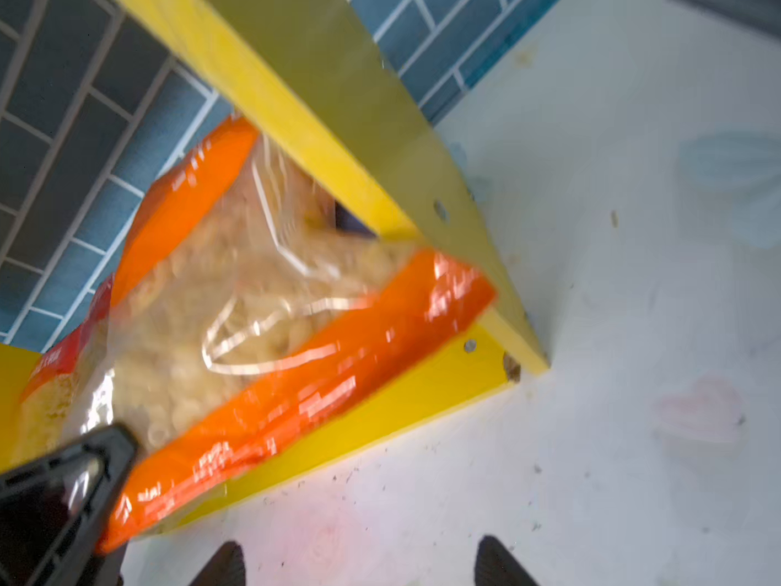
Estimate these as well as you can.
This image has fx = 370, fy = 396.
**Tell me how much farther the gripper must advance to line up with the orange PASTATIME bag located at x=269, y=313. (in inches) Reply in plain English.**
The orange PASTATIME bag located at x=269, y=313 lies ahead of the gripper tips, along the gripper axis, by 2.6 inches.

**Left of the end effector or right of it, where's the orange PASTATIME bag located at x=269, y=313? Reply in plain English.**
The orange PASTATIME bag located at x=269, y=313 is positioned to the gripper's left.

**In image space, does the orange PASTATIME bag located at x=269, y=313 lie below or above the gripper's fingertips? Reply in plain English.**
The orange PASTATIME bag located at x=269, y=313 appears above the gripper's fingertips in the photo.

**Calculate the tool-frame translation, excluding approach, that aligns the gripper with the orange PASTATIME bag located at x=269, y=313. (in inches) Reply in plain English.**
To center the orange PASTATIME bag located at x=269, y=313 on the tool axis, the gripper moves 1.1 inches to the left and 1.4 inches up.

